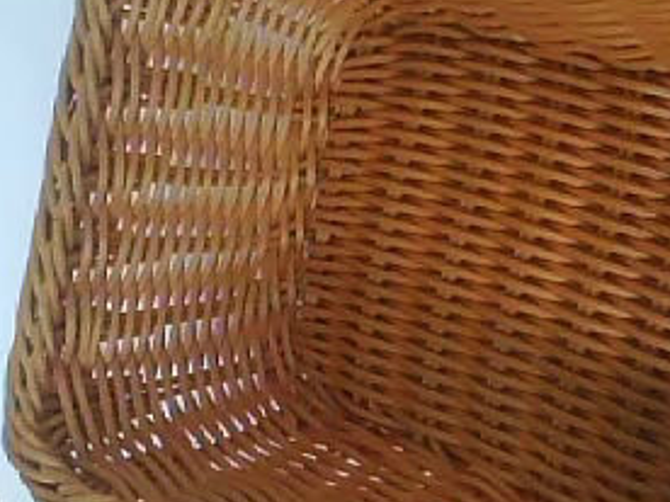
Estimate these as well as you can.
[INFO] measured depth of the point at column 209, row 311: 36.3 cm.
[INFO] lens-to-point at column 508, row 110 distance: 34.1 cm.
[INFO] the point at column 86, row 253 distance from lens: 32.4 cm.
